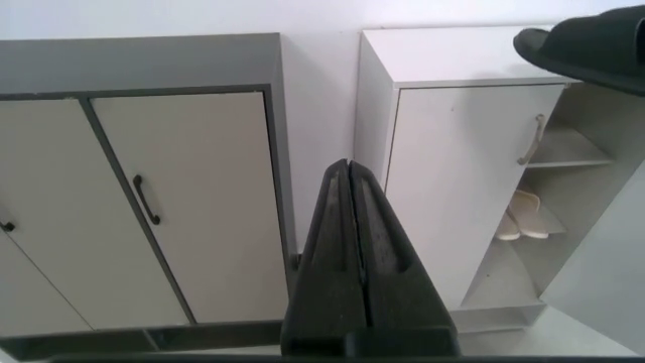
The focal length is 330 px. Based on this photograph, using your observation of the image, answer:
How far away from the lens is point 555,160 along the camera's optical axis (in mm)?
708

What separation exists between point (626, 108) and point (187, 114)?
858mm

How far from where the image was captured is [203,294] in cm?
79.2

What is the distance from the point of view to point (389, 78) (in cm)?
51.2

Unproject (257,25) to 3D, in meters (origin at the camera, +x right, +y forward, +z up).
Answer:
(-0.133, 0.692, 0.344)

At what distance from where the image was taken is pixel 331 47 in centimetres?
73.2

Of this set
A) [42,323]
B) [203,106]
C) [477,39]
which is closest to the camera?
[203,106]

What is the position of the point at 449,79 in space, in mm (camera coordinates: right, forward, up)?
(199, 498, 166)

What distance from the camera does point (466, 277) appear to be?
82.5cm

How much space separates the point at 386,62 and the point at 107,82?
0.446m

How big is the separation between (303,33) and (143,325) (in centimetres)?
82.7

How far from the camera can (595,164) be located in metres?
0.744

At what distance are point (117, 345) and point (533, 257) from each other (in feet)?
4.037

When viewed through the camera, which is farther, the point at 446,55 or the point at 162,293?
the point at 162,293

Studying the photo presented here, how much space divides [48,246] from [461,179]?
2.712 feet

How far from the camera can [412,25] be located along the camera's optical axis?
2.321 feet

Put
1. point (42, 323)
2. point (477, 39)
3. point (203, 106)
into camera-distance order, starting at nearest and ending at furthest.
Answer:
1. point (203, 106)
2. point (477, 39)
3. point (42, 323)

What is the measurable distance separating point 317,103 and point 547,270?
769 mm

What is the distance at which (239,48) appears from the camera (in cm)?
60.7

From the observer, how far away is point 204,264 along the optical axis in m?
0.722

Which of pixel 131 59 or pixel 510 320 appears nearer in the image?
pixel 131 59

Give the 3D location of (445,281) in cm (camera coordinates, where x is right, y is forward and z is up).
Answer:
(32.4, 84.0, -24.1)

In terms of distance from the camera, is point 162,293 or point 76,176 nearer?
point 76,176
